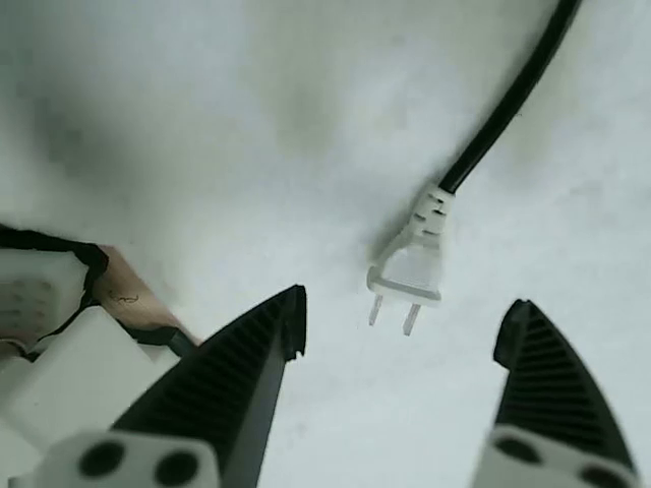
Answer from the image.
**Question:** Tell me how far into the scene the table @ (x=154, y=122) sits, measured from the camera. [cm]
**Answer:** 15.1 cm

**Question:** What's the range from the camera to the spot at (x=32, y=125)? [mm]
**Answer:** 157 mm

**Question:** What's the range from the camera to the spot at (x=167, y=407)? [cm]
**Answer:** 8.8 cm

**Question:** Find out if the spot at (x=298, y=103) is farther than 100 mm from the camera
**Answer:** Yes

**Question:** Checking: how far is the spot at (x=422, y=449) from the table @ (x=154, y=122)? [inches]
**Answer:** 7.0 in

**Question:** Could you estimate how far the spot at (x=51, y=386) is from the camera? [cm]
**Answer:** 14.9 cm

